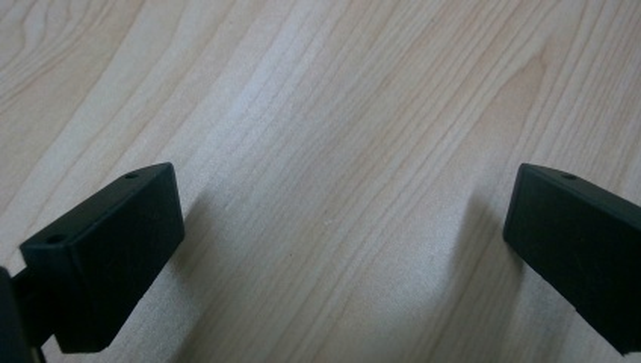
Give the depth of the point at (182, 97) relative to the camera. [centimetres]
10.9 centimetres

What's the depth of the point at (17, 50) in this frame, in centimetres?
11.5 centimetres

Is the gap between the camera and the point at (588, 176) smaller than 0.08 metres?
No

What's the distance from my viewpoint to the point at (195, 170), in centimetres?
10.1 centimetres

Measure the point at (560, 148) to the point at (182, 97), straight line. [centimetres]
12.4 centimetres

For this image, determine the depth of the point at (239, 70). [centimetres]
11.3 centimetres

